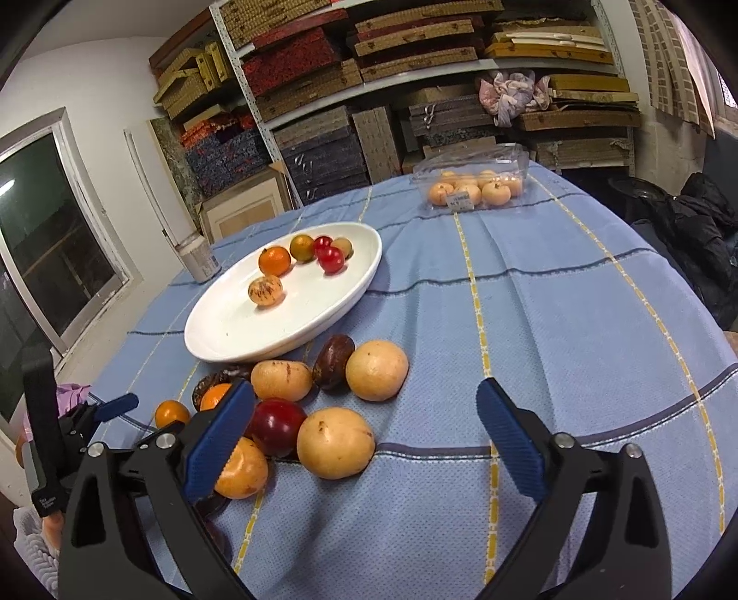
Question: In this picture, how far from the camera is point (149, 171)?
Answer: Around 113.4 centimetres.

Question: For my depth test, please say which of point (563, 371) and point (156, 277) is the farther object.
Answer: Point (156, 277) lies farther out.

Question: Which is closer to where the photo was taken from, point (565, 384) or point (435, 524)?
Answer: Point (435, 524) is nearer the lens.

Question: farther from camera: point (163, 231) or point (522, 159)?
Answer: Point (163, 231) is farther.

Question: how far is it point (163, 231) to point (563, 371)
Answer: Around 175.7 centimetres.

